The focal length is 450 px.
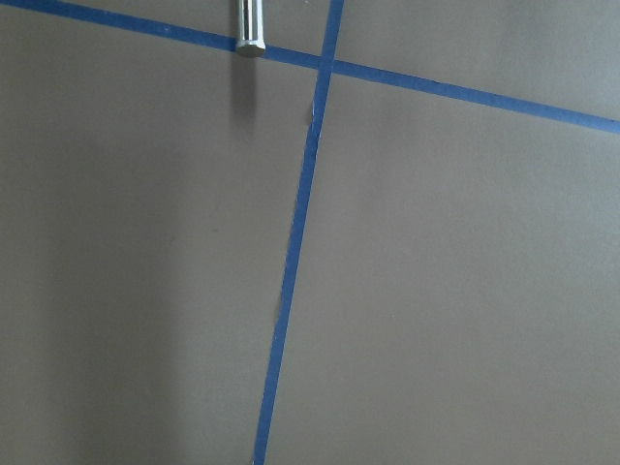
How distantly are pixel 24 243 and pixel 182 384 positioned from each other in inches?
6.11

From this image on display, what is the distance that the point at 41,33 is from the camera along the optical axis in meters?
0.311

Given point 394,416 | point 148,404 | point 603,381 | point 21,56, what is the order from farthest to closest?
1. point 603,381
2. point 394,416
3. point 148,404
4. point 21,56

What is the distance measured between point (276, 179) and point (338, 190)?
0.161 ft

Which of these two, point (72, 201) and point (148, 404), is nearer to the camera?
point (72, 201)

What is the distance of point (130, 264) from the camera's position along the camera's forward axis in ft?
1.095

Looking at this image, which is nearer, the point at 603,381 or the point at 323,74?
the point at 323,74

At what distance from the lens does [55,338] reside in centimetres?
33.1

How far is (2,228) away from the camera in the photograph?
319 mm

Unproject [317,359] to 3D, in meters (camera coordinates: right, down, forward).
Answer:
(0.005, 0.104, 0.361)

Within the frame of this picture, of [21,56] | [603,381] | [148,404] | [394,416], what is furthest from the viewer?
[603,381]

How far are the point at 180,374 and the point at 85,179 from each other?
162 mm

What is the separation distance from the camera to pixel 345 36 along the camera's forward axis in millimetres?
340

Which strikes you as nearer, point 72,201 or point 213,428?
point 72,201

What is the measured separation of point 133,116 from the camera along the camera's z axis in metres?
0.325

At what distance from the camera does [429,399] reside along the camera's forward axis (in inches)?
14.86

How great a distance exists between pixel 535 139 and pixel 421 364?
0.685 ft

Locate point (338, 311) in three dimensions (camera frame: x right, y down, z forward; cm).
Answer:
(2.2, 6.5, 35.9)

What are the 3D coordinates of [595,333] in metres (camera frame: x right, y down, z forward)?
(0.250, 0.091, 0.393)

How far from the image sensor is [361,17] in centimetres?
34.0

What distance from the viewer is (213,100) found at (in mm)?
331

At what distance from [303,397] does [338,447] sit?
53 mm

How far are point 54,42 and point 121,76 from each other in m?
0.049
